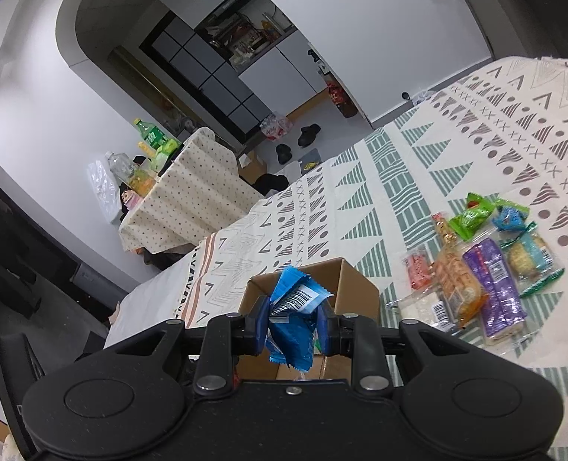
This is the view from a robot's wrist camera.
**Question:** The point at <157, 103> is how far from the camera in feet?
**Answer:** 9.3

**Question:** Depth estimate for the crumpled blue packet at pixel <291, 318>, please. Measure in feet.
**Answer:** 0.4

**Question:** How far is the point at <226, 13> from where the picture was taken in feet?
**Answer:** 7.0

**Question:** Taking depth into account, what's the distance between the point at <484, 206> and the crumpled blue packet at pixel <291, 318> in feet?
**Answer:** 0.9

